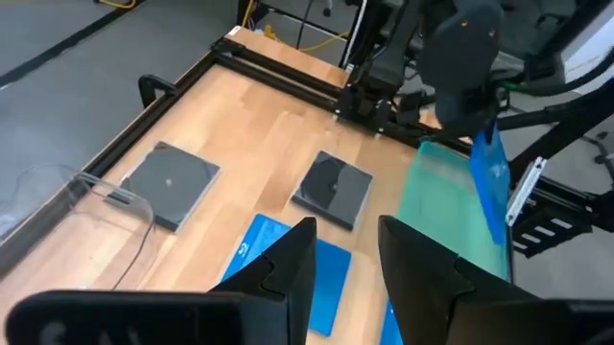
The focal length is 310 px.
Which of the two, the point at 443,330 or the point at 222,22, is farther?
the point at 222,22

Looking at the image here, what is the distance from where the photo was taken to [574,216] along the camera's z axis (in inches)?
28.11

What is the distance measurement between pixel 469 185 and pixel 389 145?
0.634ft

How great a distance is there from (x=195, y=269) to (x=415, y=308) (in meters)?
0.445

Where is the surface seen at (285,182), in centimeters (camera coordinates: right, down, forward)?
(-4.6, 1.3, 58.6)

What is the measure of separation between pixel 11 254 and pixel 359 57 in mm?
854

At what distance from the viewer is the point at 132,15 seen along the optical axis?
2.116 m

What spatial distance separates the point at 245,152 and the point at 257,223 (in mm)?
156

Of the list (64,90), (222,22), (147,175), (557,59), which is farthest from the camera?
(222,22)

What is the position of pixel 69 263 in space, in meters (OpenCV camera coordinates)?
(-0.330, 0.120, 0.421)

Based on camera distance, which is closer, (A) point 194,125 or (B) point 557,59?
(B) point 557,59

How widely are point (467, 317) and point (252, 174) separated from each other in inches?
21.37

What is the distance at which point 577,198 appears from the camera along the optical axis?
0.732 metres

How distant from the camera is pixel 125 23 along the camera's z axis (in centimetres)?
205.0

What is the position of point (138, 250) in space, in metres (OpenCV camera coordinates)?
(-0.252, 0.110, 0.453)

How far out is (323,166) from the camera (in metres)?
0.624

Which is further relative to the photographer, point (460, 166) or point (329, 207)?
point (460, 166)

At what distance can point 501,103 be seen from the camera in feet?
1.125

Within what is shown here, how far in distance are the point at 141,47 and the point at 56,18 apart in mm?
542

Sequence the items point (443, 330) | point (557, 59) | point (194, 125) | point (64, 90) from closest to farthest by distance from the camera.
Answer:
1. point (443, 330)
2. point (557, 59)
3. point (194, 125)
4. point (64, 90)

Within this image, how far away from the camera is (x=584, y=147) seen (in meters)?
2.563

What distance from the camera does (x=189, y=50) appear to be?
2045 millimetres

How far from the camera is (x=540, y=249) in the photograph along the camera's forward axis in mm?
814
